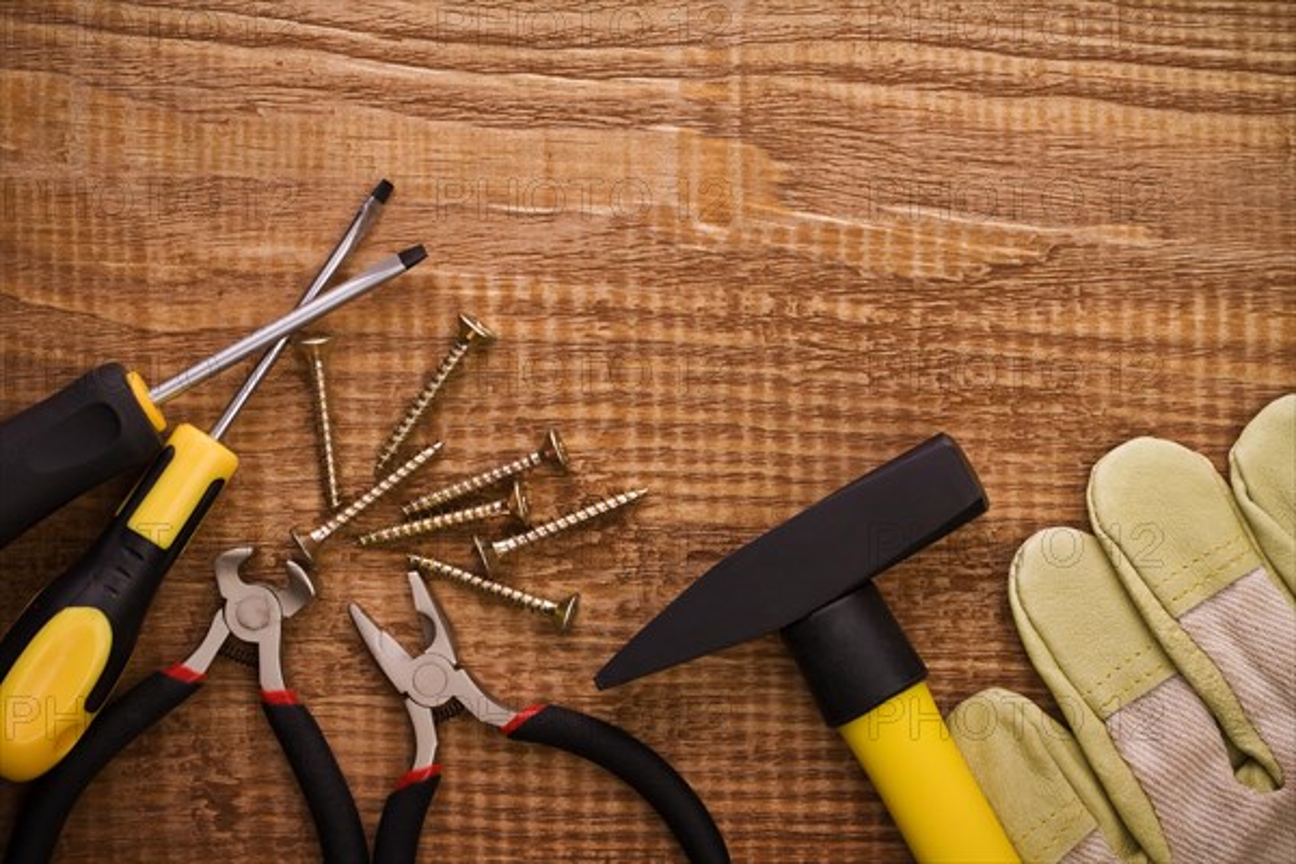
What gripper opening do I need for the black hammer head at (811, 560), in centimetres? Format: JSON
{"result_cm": 2.2}
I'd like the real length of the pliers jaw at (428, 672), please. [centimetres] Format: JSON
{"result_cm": 4.8}
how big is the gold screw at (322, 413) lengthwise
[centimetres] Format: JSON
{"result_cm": 4.5}
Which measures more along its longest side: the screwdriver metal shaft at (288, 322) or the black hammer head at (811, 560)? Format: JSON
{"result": "black hammer head"}
